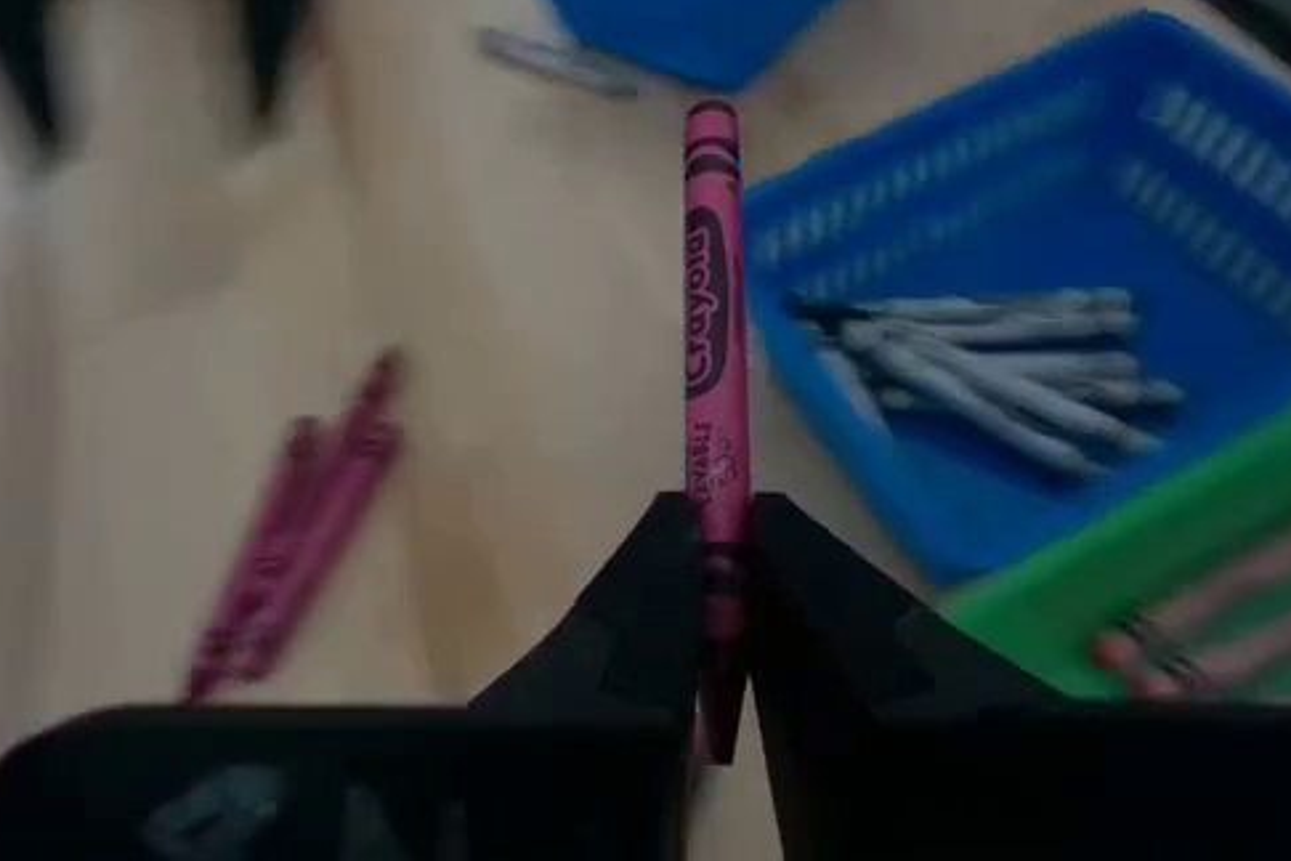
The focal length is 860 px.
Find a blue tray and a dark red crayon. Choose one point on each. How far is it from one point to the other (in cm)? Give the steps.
Blue tray: pixel (1130, 168), depth ≈ 26.4 cm
Dark red crayon: pixel (362, 466), depth ≈ 25.8 cm
Difference across the image ≈ 25.2 cm
Depth difference = 26.4 − 25.8 = 0.6 cm
Distance = √(difference across the image² + depth difference²) = √(25.2² + 0.6²) = 25.2 cm
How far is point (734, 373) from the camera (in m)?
0.11
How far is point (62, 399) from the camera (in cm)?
29.7
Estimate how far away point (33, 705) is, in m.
0.24
